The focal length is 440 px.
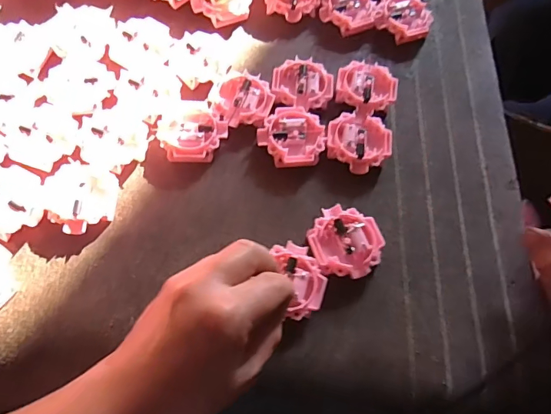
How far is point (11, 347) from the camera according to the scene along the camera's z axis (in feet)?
0.928

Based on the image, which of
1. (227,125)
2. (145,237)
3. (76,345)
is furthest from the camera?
(227,125)

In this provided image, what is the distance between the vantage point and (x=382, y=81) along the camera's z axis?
0.391 m

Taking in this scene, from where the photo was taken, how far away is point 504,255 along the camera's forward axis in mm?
349

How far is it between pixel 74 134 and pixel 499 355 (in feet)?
1.173

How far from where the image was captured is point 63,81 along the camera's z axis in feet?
1.171

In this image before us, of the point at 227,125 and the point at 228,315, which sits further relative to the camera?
the point at 227,125

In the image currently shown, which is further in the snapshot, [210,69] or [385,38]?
[385,38]

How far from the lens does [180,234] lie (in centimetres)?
32.5

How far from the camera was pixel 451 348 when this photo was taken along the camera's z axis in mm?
314

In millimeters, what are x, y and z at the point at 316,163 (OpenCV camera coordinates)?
(32, -35, 355)

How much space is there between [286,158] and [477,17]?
274mm

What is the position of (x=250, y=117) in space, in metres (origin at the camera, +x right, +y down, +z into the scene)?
(-0.021, -0.074, 0.361)

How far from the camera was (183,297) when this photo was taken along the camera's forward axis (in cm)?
23.8

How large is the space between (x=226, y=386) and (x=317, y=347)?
88 millimetres

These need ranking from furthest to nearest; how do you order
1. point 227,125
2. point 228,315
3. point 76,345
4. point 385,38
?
point 385,38 > point 227,125 > point 76,345 > point 228,315

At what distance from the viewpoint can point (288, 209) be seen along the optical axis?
1.127 ft

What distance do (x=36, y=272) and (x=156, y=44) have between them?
0.220 metres

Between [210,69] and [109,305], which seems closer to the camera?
[109,305]

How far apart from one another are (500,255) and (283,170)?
181mm

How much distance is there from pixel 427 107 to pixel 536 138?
0.313 metres

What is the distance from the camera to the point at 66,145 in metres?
0.336

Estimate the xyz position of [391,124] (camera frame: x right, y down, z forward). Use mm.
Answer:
(101, -73, 390)
